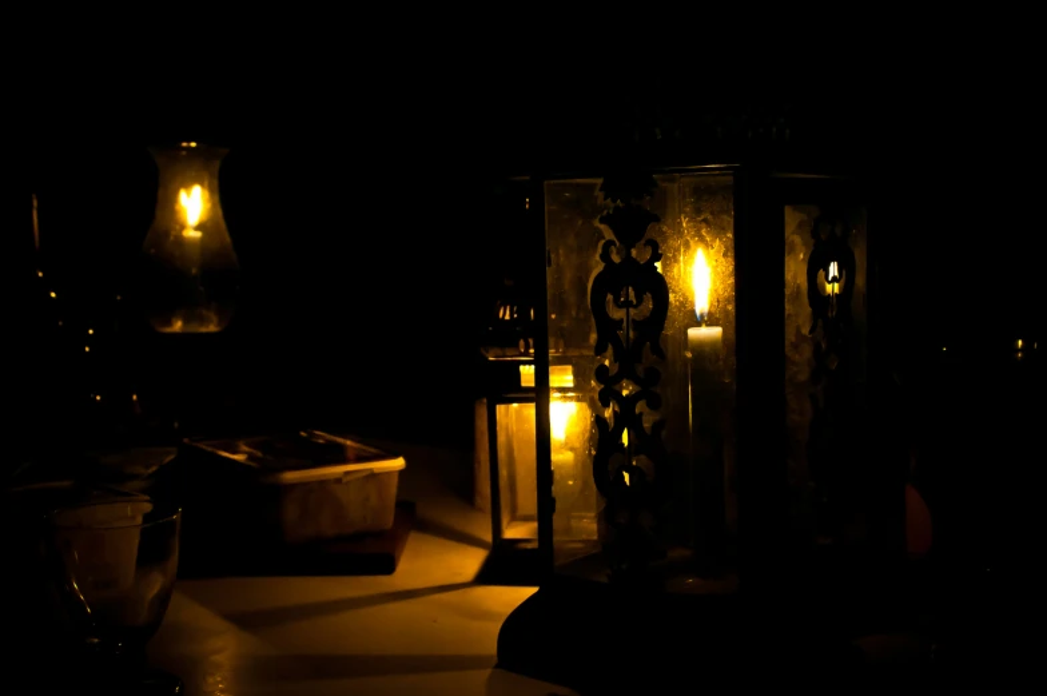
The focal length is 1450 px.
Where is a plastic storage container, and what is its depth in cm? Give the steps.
Pixel: (299, 484)
Edge pixels: (198, 473), (395, 494)
Apparent size = √((395 - 198)² + (494 - 473)²) = 198 px
Physical size ≈ 17.2 cm
Depth = focal length × physical size / apparent size = 1450 × 17.2 / 198 = 126.0 cm
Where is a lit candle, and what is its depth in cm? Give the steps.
Pixel: (707, 422)
Edge pixels: (699, 249), (709, 567)
Apparent size = √((709 - 699)² + (567 - 249)²) = 318 px
Physical size ≈ 22.2 cm
Depth = focal length × physical size / apparent size = 1450 × 22.2 / 318 = 101.2 cm
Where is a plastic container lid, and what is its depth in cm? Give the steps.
Pixel: (306, 457)
Edge pixels: (188, 444), (405, 462)
Apparent size = √((405 - 188)² + (462 - 444)²) = 218 px
Physical size ≈ 19.3 cm
Depth = focal length × physical size / apparent size = 1450 × 19.3 / 218 = 128.4 cm
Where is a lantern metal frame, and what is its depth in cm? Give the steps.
Pixel: (765, 549)
Edge pixels: (637, 673), (813, 168)
Apparent size = √((813 - 637)² + (673 - 168)²) = 535 px
Physical size ≈ 36.6 cm
Depth = focal length × physical size / apparent size = 1450 × 36.6 / 535 = 99.2 cm
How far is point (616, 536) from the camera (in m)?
1.029
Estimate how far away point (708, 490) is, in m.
1.021
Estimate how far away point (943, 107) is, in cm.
138.8
